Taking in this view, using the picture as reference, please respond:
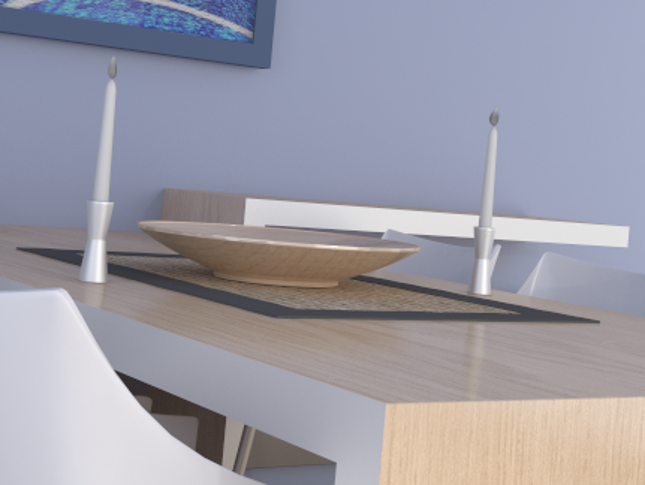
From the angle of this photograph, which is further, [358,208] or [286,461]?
[286,461]

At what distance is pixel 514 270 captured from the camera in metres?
4.29

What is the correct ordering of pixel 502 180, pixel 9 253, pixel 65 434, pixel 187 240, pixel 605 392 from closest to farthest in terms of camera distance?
pixel 65 434 → pixel 605 392 → pixel 187 240 → pixel 9 253 → pixel 502 180

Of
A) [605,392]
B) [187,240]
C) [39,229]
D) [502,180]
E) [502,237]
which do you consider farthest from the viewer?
[502,180]

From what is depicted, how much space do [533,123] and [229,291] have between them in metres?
2.41

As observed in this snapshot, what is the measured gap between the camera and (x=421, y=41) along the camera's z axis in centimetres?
401

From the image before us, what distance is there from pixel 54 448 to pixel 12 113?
2.28 metres

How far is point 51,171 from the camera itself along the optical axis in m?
3.43

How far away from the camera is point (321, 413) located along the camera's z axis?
125 cm

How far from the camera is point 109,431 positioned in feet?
3.95

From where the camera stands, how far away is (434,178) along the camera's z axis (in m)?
4.09

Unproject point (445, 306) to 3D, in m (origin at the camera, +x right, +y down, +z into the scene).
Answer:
(0.20, 0.10, 2.13)

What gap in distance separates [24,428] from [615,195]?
3.53 meters

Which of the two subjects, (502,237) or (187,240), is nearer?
(187,240)

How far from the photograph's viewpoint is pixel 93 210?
2.03 m

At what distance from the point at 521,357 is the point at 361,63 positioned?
7.97ft

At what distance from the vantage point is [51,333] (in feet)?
3.88

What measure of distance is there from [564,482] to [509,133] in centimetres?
302

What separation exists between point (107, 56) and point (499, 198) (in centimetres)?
140

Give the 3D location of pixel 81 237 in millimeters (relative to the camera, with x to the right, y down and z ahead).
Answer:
(-560, -14, 3122)

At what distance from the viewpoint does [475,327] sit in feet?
6.12

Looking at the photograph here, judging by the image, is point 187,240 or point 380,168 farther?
point 380,168

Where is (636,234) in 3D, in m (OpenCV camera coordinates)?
(1.09, -0.03, 4.57)
